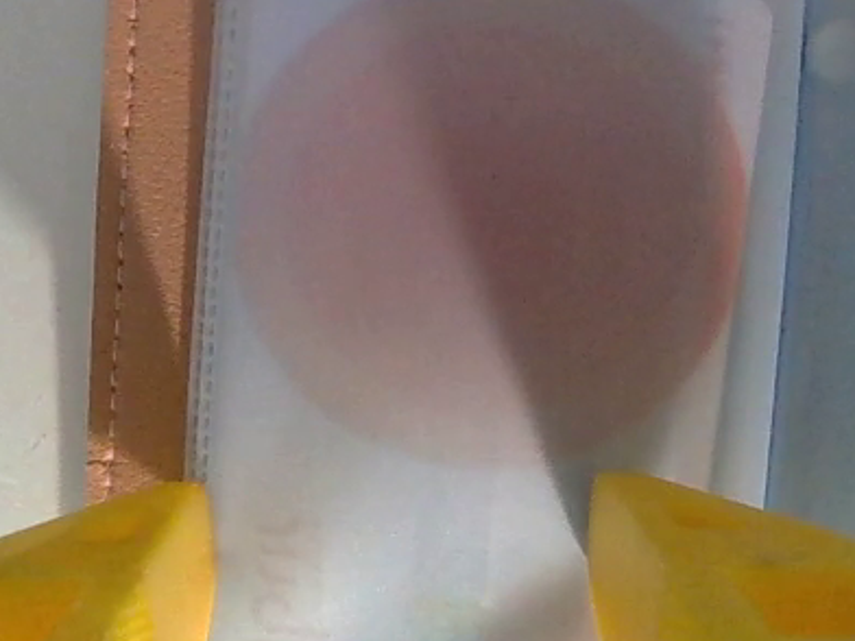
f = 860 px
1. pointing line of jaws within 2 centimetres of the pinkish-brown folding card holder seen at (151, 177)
Nope.
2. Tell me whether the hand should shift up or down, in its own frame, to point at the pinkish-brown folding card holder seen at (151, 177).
up
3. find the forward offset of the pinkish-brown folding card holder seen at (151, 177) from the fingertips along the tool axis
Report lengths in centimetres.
2.3
